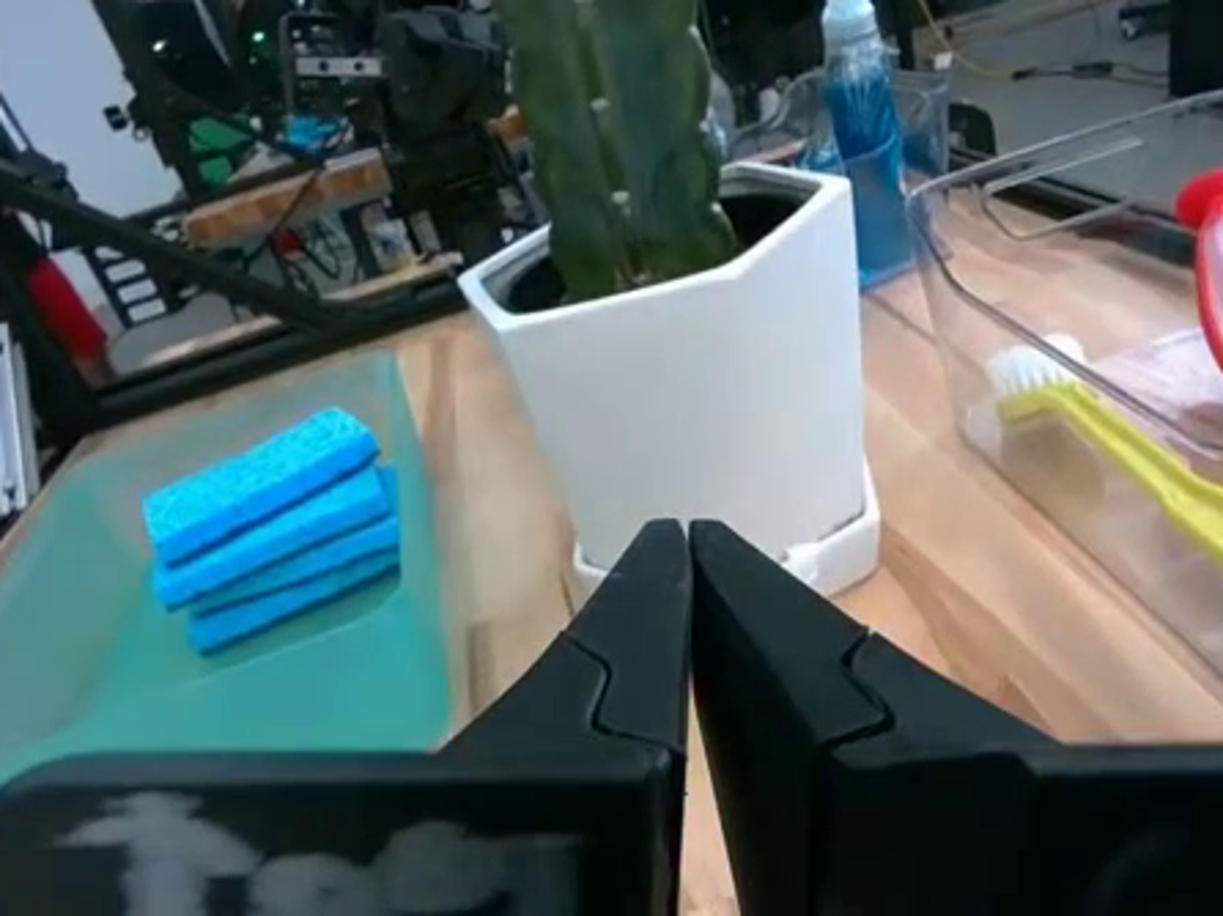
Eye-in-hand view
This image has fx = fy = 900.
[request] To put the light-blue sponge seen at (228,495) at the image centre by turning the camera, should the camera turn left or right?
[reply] Left.
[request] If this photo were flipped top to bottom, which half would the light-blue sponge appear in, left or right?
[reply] Left.
